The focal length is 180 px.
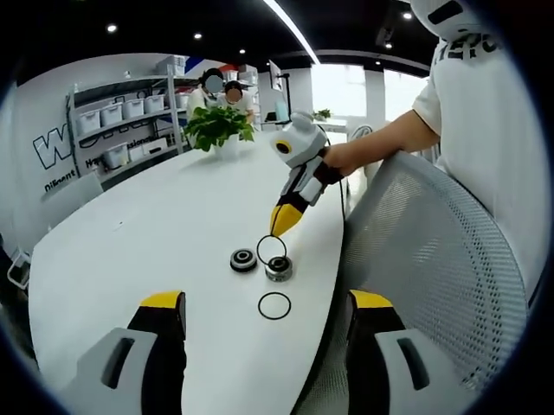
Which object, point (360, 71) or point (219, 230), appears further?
point (360, 71)

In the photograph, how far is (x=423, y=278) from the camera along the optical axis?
0.122 metres

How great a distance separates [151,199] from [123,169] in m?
1.742

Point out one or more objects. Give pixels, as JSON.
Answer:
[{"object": "thin black rubber ring", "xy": [273, 249]}]

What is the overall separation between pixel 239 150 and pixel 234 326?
1.072m

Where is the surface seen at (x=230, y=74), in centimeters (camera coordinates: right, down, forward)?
(-89.6, -283.0, 298.1)

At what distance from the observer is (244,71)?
3667mm

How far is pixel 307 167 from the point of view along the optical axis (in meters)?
0.268

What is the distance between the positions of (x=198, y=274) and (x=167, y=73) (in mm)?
2888

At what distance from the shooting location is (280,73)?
6.100 ft

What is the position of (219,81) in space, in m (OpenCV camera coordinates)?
(-0.518, -1.230, 1.380)

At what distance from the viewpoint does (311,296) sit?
231mm

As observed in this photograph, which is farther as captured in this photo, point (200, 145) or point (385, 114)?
point (385, 114)

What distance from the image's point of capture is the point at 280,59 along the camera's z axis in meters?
4.244

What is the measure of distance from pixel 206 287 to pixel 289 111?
224.7 centimetres

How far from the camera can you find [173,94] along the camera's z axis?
6.199ft

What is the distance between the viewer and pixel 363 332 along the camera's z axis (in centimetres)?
6.3

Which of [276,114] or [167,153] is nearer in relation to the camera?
[276,114]
